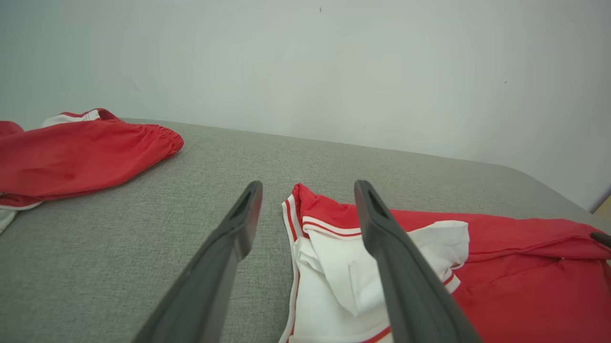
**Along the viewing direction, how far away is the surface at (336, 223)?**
21.7 cm

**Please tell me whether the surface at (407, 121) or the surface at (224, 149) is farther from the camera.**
The surface at (407, 121)

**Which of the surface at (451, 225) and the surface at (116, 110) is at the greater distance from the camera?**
The surface at (116, 110)

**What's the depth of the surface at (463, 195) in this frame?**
35.1 cm

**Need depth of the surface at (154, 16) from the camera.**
46.7 cm

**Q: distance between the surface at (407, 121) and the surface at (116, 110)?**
74.2 cm

